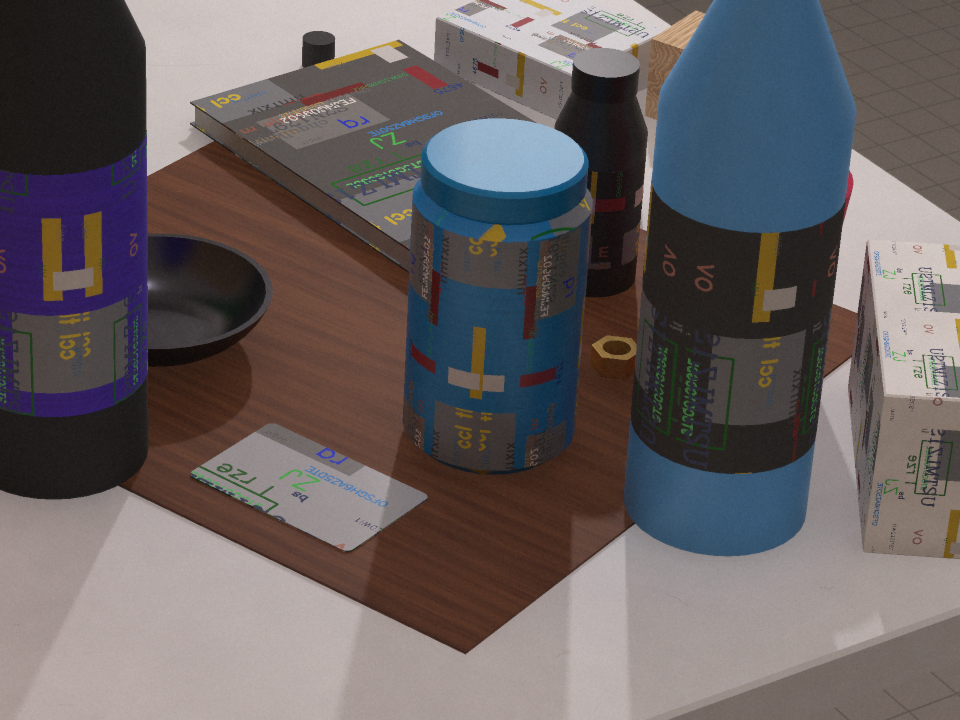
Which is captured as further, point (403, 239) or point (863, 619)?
point (403, 239)

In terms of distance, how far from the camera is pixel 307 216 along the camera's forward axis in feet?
4.93

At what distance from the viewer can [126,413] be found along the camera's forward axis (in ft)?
4.22

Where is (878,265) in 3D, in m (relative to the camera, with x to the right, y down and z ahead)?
(0.169, -0.040, 1.336)

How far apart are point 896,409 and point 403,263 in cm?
30.1

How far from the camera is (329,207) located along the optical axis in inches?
59.08

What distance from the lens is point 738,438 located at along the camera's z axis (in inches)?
49.12

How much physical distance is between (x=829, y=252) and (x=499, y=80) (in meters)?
0.43

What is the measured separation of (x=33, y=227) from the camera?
1222 millimetres

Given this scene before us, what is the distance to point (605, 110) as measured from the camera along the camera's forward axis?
4.617 feet

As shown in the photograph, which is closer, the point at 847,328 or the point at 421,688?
the point at 421,688

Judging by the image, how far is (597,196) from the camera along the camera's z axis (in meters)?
1.42

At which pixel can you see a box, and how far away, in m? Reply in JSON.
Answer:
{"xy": [534, 46], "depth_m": 1.611}

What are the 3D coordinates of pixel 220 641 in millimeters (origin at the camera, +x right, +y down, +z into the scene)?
(-100, 108, 1214)

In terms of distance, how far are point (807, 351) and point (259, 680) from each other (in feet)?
0.82

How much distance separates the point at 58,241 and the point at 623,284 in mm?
324

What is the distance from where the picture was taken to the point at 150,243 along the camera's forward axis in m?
1.43

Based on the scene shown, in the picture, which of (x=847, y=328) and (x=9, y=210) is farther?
(x=847, y=328)

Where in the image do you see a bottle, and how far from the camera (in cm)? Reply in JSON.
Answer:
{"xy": [612, 159], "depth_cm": 141.4}
